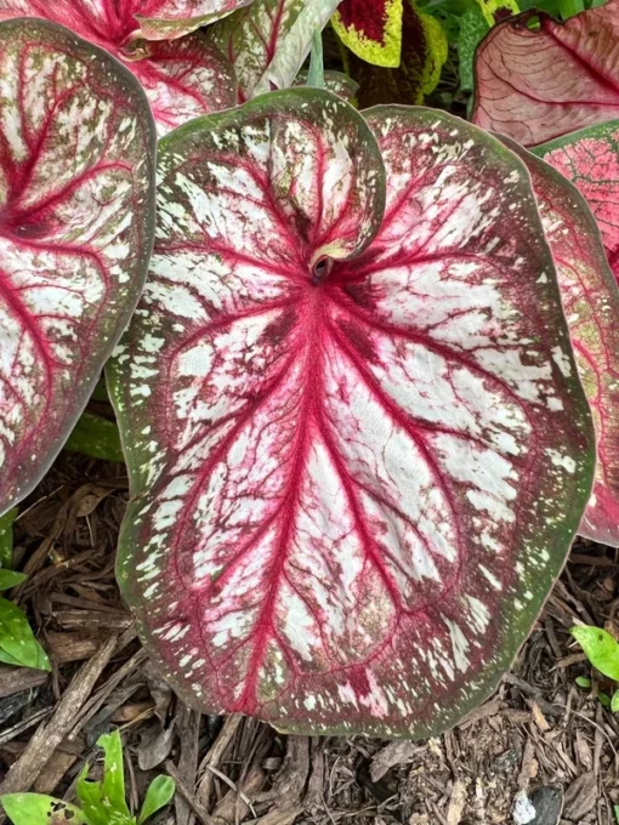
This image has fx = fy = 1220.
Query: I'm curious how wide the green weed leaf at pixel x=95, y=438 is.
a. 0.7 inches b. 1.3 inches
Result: a
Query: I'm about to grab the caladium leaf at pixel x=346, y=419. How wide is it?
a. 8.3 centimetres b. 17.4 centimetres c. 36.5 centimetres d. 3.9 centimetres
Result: b
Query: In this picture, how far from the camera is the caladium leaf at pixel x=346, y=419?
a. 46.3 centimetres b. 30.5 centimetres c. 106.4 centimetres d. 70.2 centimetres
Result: a
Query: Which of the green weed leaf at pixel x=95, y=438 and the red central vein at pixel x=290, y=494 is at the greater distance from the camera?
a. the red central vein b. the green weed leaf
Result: b
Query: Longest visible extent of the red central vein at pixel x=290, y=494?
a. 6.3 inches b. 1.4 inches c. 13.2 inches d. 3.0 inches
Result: a
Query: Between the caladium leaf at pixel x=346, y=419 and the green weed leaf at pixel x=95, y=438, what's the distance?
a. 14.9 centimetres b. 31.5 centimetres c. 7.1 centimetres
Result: a
